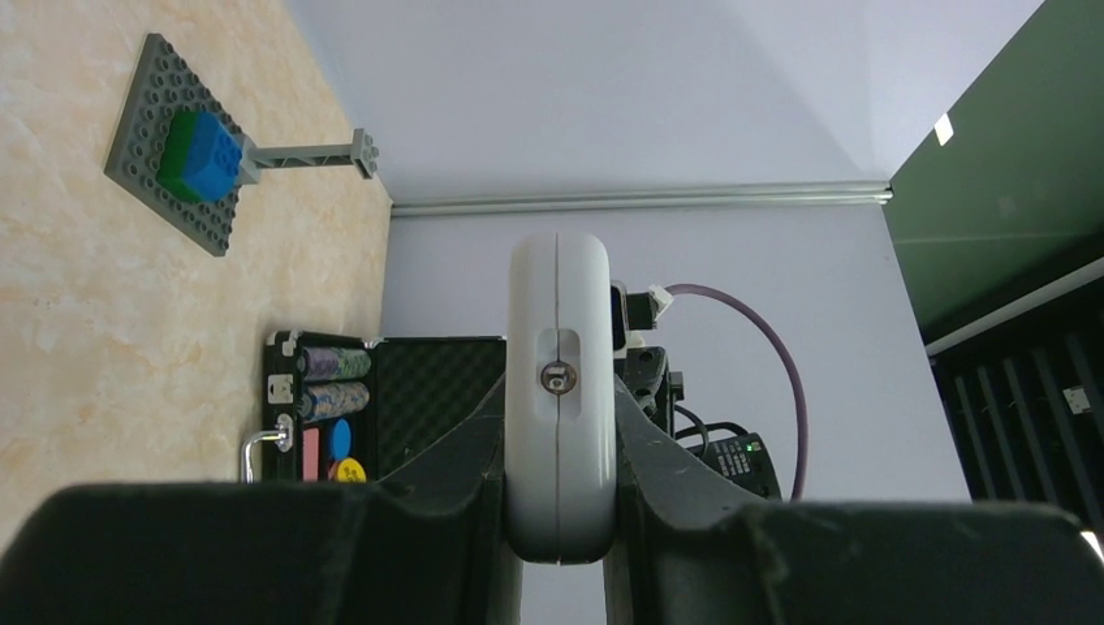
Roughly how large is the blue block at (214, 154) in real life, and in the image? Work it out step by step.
Actual size ≈ 5.9 cm
Endpoints: (203, 198), (222, 127)
Apparent size = √((222 − 203)² + (198 − 127)²) = 73 px
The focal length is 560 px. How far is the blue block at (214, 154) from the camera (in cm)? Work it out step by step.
Distance from the camera = focal length × actual size ÷ apparent size = 560 × 5.9 ÷ 73 = 45.3 cm
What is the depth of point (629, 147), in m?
0.954
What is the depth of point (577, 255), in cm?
9.1
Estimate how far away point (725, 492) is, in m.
0.079
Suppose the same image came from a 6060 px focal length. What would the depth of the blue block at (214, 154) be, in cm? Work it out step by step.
Distance from the camera = focal length × actual size ÷ apparent size = 6060 × 5.9 ÷ 73 = 489.8 cm
